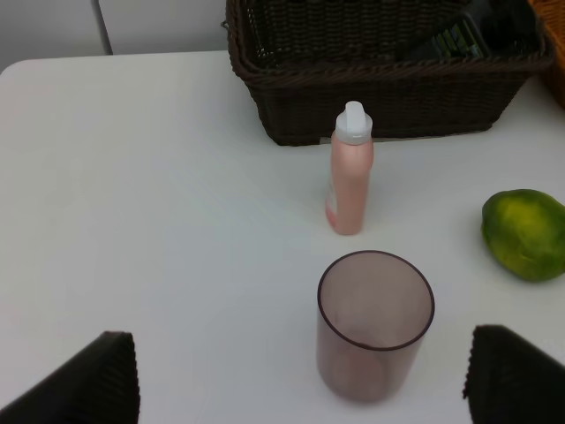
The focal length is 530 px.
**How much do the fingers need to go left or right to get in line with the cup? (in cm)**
right by 5.9 cm

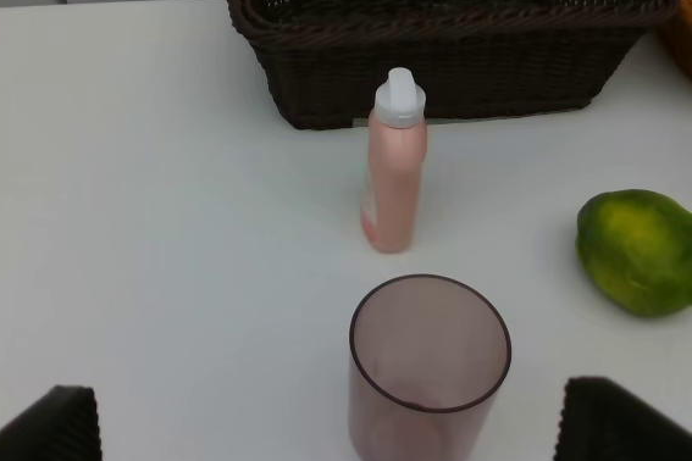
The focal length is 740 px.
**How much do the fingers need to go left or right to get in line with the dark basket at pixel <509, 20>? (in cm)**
right by 12.5 cm

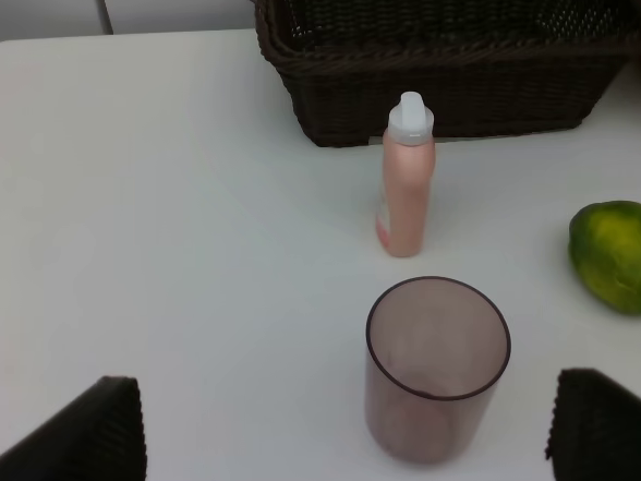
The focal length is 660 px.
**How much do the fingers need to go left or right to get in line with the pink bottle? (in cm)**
right by 4.7 cm

